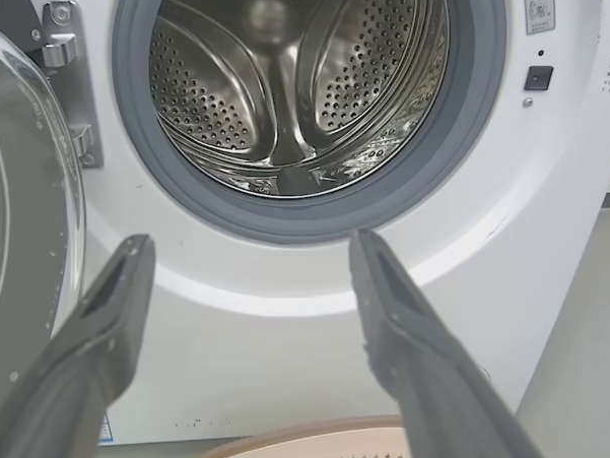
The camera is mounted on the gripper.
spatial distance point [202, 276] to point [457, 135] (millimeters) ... 288
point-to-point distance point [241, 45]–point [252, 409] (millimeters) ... 528
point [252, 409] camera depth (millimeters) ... 610
